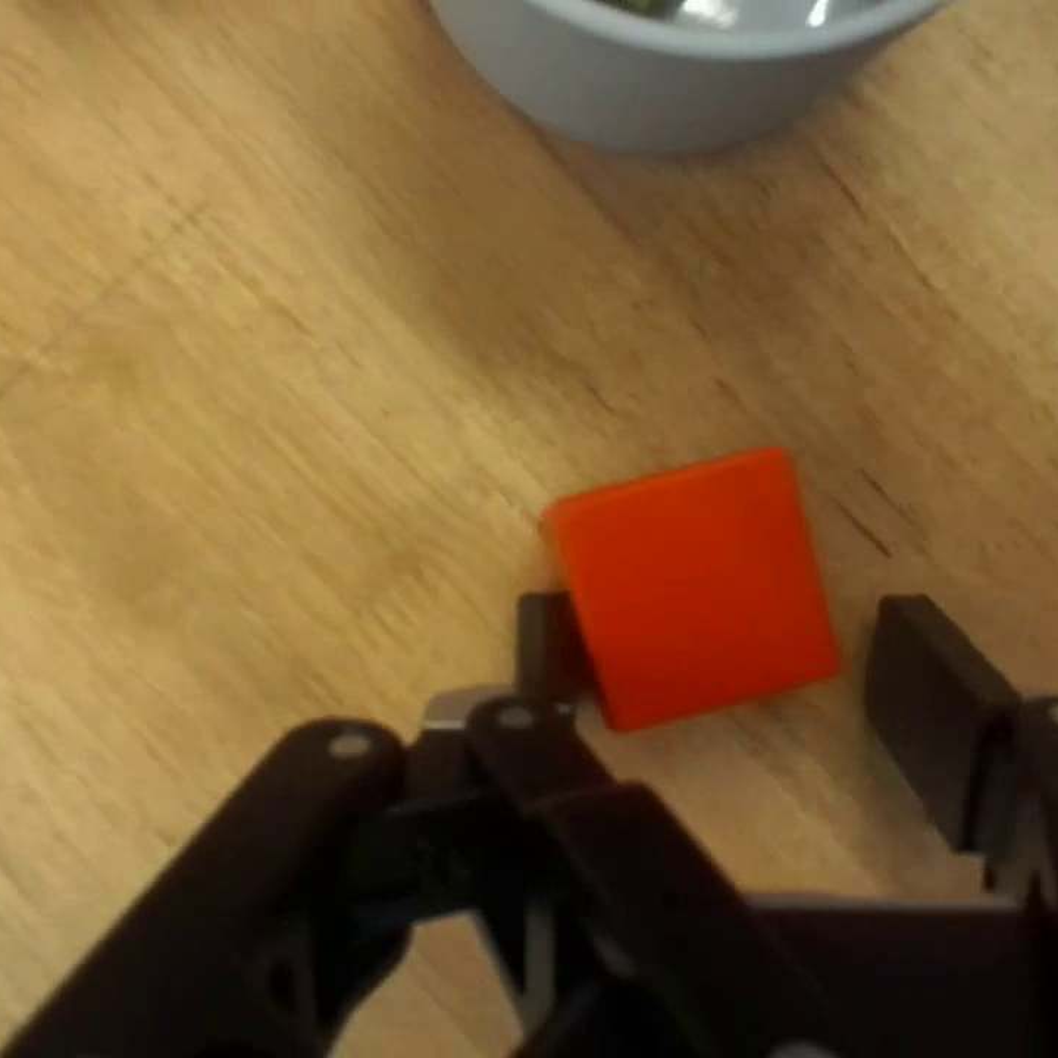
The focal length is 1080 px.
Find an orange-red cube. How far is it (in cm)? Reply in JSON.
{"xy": [692, 588], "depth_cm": 14.2}
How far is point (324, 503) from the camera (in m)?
0.168
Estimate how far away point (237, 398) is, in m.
0.167
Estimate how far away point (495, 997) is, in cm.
17.2
